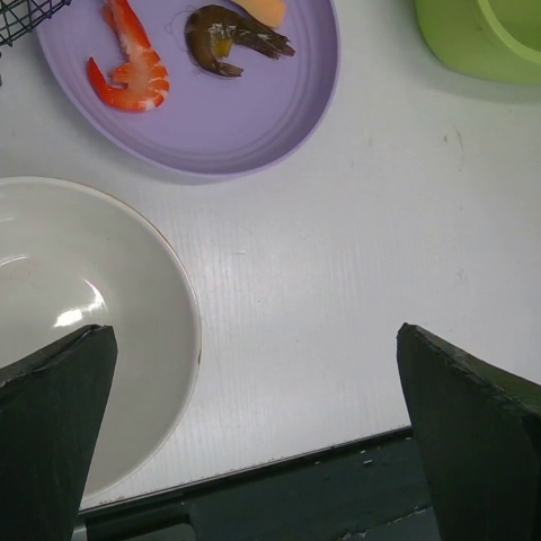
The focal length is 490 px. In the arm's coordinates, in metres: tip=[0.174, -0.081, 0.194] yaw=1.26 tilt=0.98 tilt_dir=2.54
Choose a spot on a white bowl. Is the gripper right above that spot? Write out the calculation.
White bowl: pixel (25, 258)
Spot straight below the gripper: (157, 315)
Error right in the picture ≈ -0.070 m
Error up in the picture ≈ 0.030 m
Picture right, in the arm's axes = (cos(yaw), sin(yaw)) = (cos(1.26), sin(1.26)) = (0.306, 0.952)
Picture up, in the arm's axes = (-sin(yaw), cos(yaw)) = (-0.952, 0.306)
Move = error right × picture right + error up × picture up = -0.070 × (0.306, 0.952) + 0.030 × (-0.952, 0.306) = (-0.050, -0.057) m
Target = tip + move = (0.174, -0.081) + (-0.050, -0.057) = (0.124, -0.138) m
Length of the move = √((-0.050)² + (-0.057)²) = 0.076 m
Lined up (within 0.02 m)? 0.076 ≥ 0.02, so no
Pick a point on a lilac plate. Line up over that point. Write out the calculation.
Lilac plate: pixel (230, 124)
Spot straight below the gripper: (157, 315)
Error right in the picture ≈ 0.054 m
Error up in the picture ≈ 0.127 m
Picture right, in the arm's axes = (cos(yaw), sin(yaw)) = (cos(1.26), sin(1.26)) = (0.306, 0.952)
Picture up, in the arm's axes = (-sin(yaw), cos(yaw)) = (-0.952, 0.306)
Move = error right × picture right + error up × picture up = 0.054 × (0.306, 0.952) + 0.127 × (-0.952, 0.306) = (-0.104, 0.090) m
Target = tip + move = (0.174, -0.081) + (-0.104, 0.090) = (0.070, 0.009) m
Length of the move = √((-0.104)² + 0.090²) = 0.138 m
Lined up already (within 0.02 m)? 0.138 ≥ 0.02, so no
